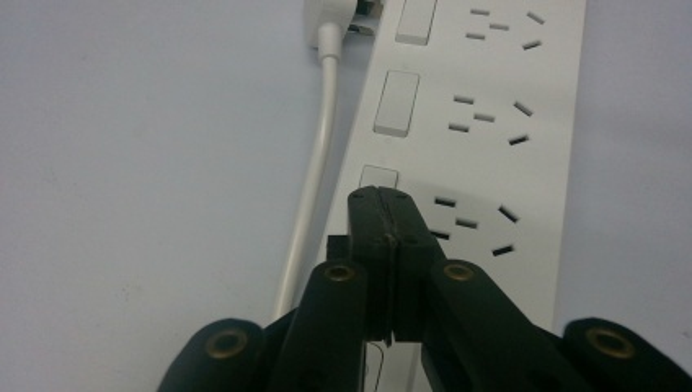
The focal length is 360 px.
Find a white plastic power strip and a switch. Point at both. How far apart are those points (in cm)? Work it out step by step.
White plastic power strip: at (462, 131), depth ~ 14.0 cm
Switch: at (392, 120), depth ~ 14.3 cm
Gap across the image ~ 2.8 cm
Depth gap = 14.3 - 14.0 = 0.3 cm
Straight-line distance = sqrt(gap across the image**2 + depth gap**2) = sqrt(2.8**2 + 0.3**2) = 2.8 cm
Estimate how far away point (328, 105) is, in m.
0.15
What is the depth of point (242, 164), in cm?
17.5
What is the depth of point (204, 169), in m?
0.18
